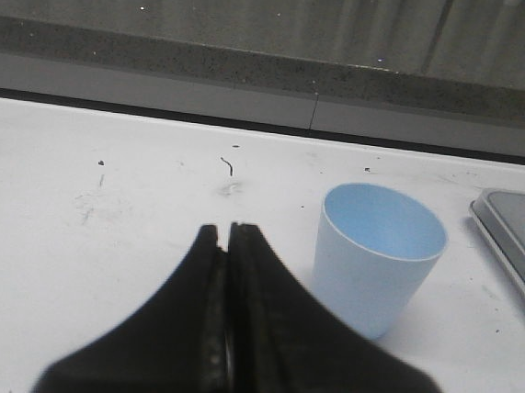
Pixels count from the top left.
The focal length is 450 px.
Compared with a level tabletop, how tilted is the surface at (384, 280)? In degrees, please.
81
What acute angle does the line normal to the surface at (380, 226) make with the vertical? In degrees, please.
77
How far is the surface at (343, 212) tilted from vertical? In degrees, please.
10
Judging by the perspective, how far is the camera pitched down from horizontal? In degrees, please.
35
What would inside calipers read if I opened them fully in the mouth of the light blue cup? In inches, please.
2.8
